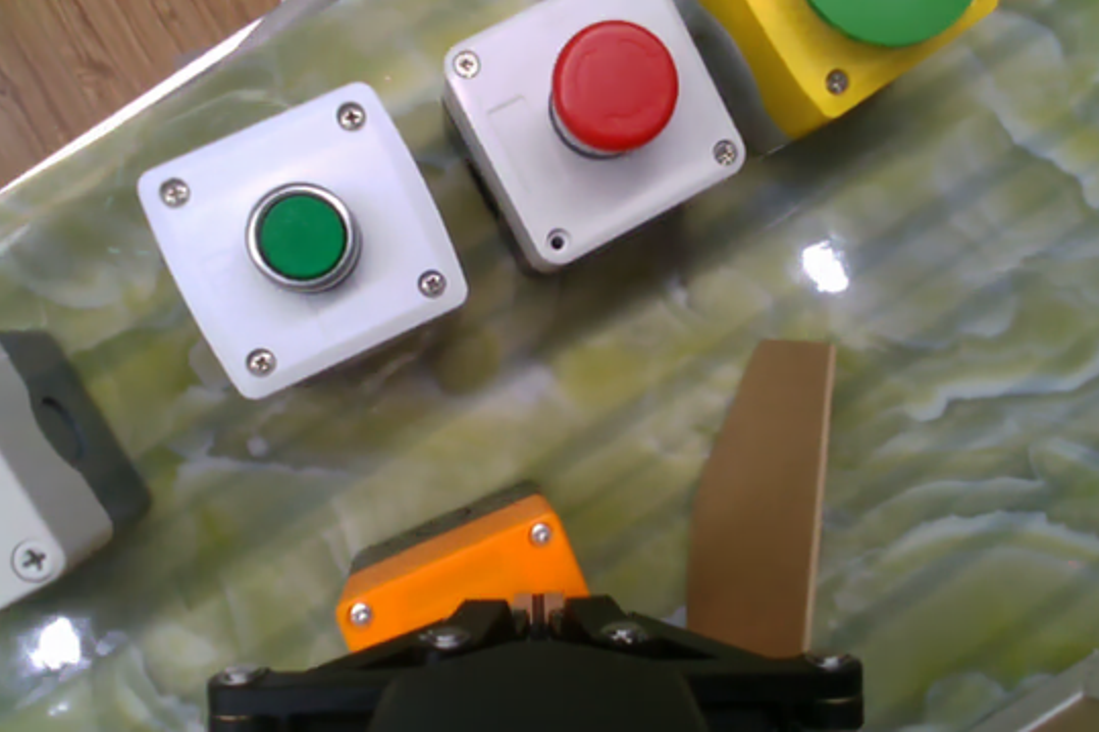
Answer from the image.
Operator: The red cap at (616, 70): which way does the green cap at (298, 225) have to move to get there, right or left?
Robot: right
Operator: To get the green cap at (298, 225) onto the red cap at (616, 70), is the required image direction down or up?
Robot: up
Operator: If the yellow box at (798, 49) were picked up and set down at the red cap at (616, 70), which way would it have moved across the image: left or right?
Robot: left
